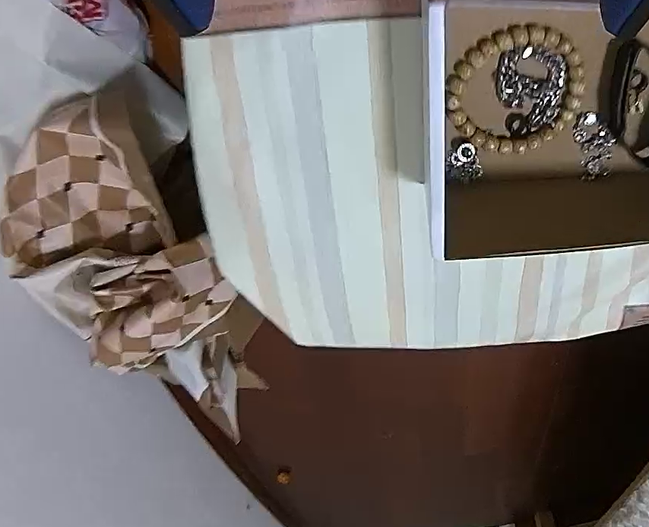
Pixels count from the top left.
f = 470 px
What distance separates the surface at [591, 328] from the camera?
It's roughly 0.33 meters from the lens.
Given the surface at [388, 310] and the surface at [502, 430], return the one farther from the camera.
The surface at [502, 430] lies farther out.
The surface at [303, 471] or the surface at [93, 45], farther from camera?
The surface at [303, 471] is deeper.
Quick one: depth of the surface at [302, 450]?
Looks like 1.42 meters.
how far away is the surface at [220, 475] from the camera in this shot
I'd estimate 1.34 meters.
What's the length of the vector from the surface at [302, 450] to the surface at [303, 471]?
About 0.16 meters.
